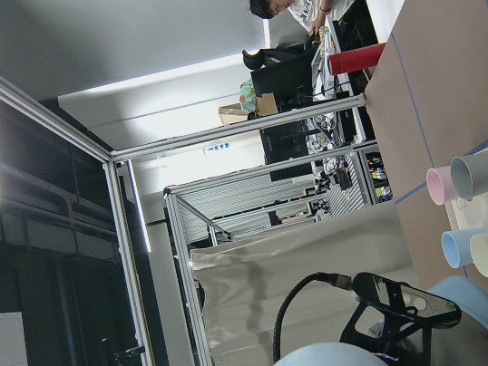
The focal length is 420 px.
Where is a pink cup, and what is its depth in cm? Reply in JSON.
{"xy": [438, 178], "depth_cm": 83.0}
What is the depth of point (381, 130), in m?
1.386
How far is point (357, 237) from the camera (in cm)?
196.2
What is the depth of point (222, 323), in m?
1.963
